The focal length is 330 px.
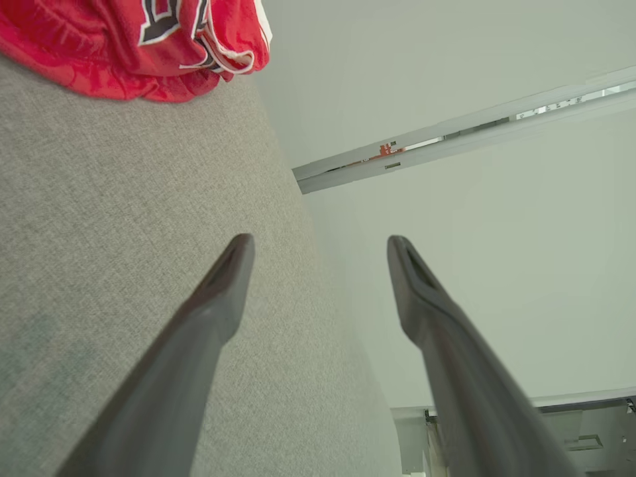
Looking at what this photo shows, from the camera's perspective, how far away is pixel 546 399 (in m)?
1.09

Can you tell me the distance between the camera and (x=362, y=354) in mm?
560

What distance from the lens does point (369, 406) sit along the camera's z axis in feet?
1.67

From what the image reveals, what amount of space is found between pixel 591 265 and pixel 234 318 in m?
1.01

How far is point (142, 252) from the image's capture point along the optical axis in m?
0.17

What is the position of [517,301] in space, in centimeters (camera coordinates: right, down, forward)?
(55.0, 17.2, 90.1)

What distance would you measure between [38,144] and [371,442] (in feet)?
1.71

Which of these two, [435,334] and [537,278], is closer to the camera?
[435,334]

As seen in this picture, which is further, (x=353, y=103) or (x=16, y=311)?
(x=353, y=103)

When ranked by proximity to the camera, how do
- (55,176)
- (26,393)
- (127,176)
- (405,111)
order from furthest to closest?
(405,111) → (127,176) → (55,176) → (26,393)

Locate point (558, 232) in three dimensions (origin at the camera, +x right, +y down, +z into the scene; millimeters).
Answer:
(572, -14, 772)

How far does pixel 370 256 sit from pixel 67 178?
0.79 m

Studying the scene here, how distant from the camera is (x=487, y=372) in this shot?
6.3 cm

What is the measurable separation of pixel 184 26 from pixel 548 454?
0.684 feet

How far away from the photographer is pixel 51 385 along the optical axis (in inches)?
4.85

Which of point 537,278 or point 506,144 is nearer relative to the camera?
point 506,144

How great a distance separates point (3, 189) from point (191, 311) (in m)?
0.11

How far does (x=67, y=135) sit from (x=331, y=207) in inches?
27.33

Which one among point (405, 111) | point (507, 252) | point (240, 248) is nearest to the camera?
point (240, 248)

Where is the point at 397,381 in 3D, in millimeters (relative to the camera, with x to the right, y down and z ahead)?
(285, 514, 1184)

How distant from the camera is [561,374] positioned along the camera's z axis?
1040mm

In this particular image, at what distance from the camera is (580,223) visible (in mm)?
751

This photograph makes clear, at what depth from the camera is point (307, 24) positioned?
0.60 metres
